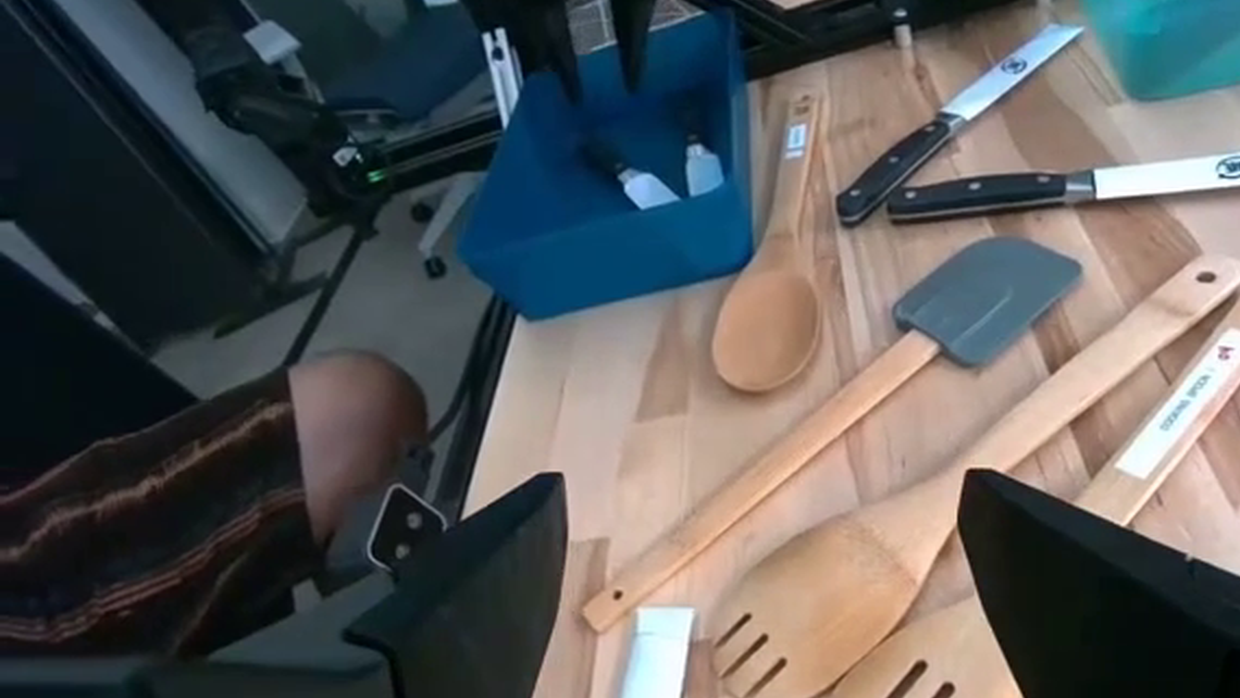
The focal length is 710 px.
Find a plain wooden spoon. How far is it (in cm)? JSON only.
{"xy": [766, 340], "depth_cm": 40.2}
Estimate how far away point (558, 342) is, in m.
0.470
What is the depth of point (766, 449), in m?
0.360
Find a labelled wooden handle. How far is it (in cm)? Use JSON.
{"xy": [1123, 485], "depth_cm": 28.2}
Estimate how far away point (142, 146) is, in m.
2.269
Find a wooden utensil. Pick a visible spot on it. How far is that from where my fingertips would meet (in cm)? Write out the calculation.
Where the fingertips would meet: pixel (780, 493), depth ≈ 10.9 cm
Wooden utensil: pixel (819, 603), depth ≈ 28.8 cm
Ahead = object depth - fingertip depth = 28.8 - 10.9 = 17.9 cm
Right of the fingertips ≈ 3.3 cm
Down from the fingertips ≈ 7.5 cm
Straight-line distance = √(ahead² + right² + down²) = √(17.9² + 3.3² + 7.5²) = 19.7 cm
